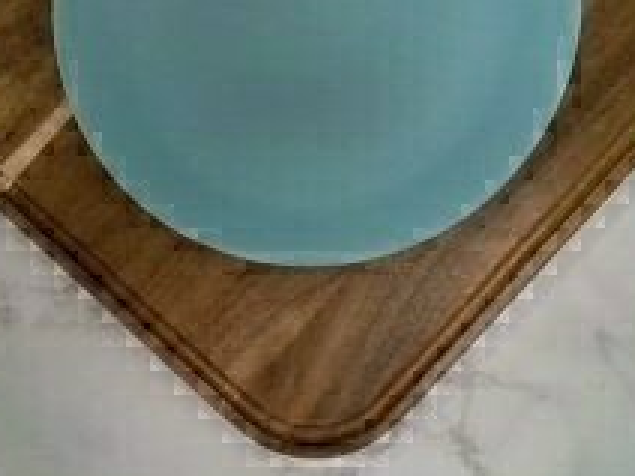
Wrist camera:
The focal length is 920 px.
How far is the spot at pixel x=226, y=91 located from the spot at pixel x=462, y=471? (in centimetres)

About 22.2 cm.

I want to know how far the spot at pixel x=160, y=411 is from the spot at pixel x=540, y=166. (in centimetres)

Approximately 22.7 cm.

Tell me the distance from the viewpoint to the spot at pixel x=462, y=471. (in centimetres)

Somewhere near 46.7 cm.

Please give distance of the spot at pixel x=34, y=145 from the spot at pixel x=600, y=55. (in centimetres)

29.0 cm

Is the spot at pixel x=600, y=55 less than 20 cm from the camera? Reply YES or NO.

NO.

Report the depth value at the spot at pixel x=34, y=145. (in centimetres)

Around 47.5 cm.

Give the depth of the spot at pixel x=441, y=19 relative to the camera. (in centimetres)

It's 45.4 cm away.

How far is the spot at pixel x=540, y=166 from where the picture was taken? (in centimetres)

I'd say 45.7 cm.

